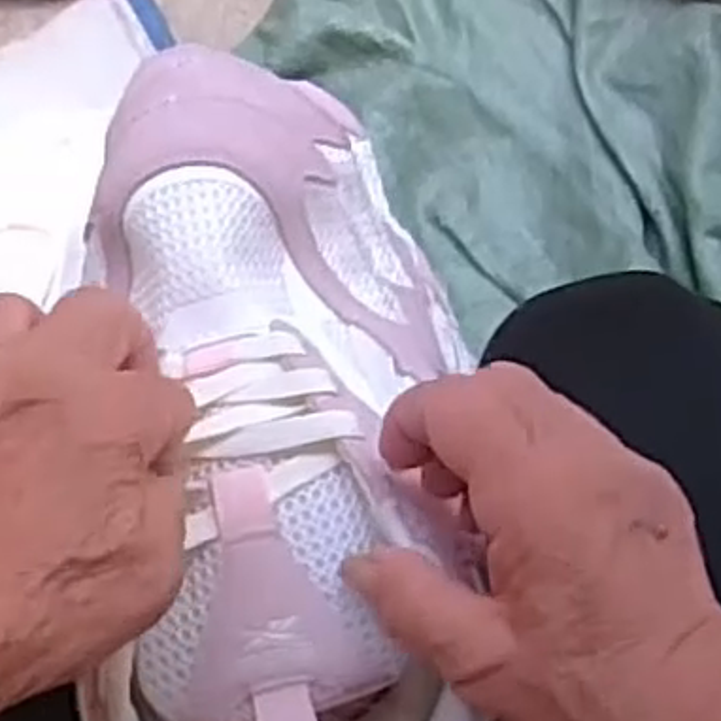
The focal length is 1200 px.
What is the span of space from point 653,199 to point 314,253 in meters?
0.475

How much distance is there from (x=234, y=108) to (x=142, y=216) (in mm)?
48

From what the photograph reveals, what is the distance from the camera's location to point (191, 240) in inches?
14.95

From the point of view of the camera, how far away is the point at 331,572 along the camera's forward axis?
0.352m

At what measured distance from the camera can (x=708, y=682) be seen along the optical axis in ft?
0.929

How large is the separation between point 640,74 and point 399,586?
0.615 meters

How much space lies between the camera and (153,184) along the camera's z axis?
1.264 feet

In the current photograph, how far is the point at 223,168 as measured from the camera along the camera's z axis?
15.24 inches

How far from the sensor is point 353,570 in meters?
0.337

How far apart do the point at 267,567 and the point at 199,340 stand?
73 millimetres

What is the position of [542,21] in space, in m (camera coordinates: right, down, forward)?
(0.139, -0.259, 0.889)

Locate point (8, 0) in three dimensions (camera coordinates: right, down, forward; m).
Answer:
(-0.263, -0.272, 0.916)

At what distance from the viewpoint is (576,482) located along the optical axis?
0.977 feet

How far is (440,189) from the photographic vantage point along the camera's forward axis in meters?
0.852

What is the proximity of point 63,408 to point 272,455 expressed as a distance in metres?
0.085

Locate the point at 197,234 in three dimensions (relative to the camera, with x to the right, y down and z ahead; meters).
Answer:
(-0.050, -0.040, 0.379)

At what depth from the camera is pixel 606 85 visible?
857 mm
